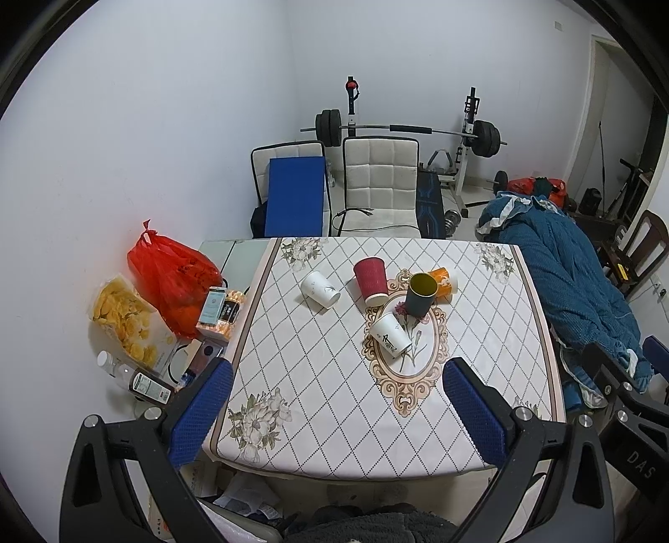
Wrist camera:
The snack bag at (126, 322) would linger in the frame longest under a pan in which direction, right or left?
Answer:
left
Would the snack bag at (126, 322) sit on the left once the photo is rotated through 180 degrees?
Answer:
no
If this photo were flipped horizontally, left to right, would the white cup at (320, 288) be on the right or left side of the orange cup at (444, 280)?
Answer:
right
